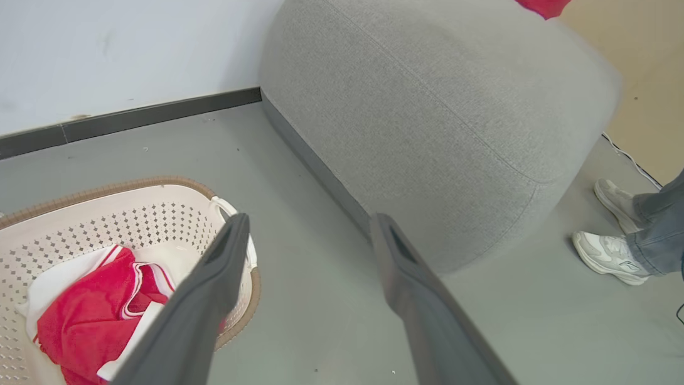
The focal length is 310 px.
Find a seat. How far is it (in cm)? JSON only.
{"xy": [430, 99], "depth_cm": 41.3}
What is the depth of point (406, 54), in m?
0.43
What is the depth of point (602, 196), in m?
1.12
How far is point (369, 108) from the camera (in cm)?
46.5
